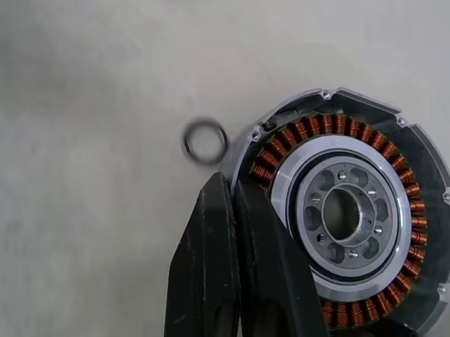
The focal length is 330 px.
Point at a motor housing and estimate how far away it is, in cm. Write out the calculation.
Position in the image: (347, 215)
Endpoints: (284, 102), (440, 317)
Apparent span = √((440 - 284)² + (317 - 102)²) = 266 px
Real span ≈ 8.3 cm
Distance from the camera = focal length × real span / apparent span = 330 × 8.3 / 266 = 10.3 cm
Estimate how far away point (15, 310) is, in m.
0.099
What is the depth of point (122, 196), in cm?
11.6
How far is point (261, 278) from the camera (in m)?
0.061
